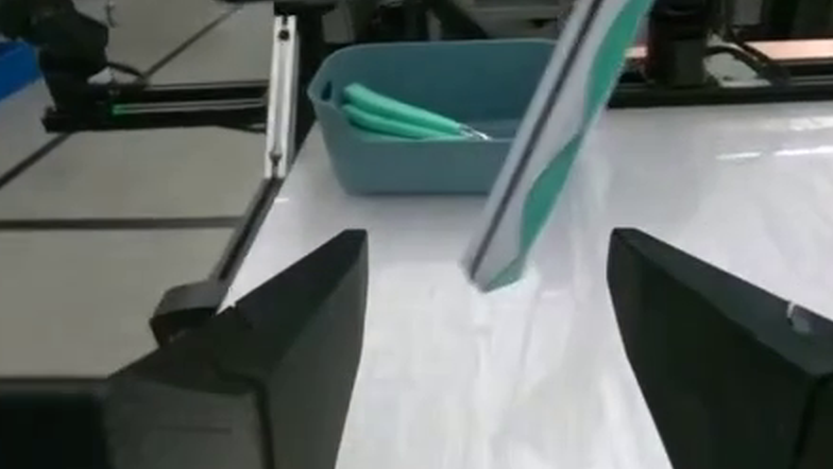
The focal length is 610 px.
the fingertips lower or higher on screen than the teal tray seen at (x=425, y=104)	lower
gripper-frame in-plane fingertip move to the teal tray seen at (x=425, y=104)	left 1.4 cm; down 10.2 cm
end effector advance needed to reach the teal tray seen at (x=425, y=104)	43.3 cm
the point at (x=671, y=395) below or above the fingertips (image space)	below
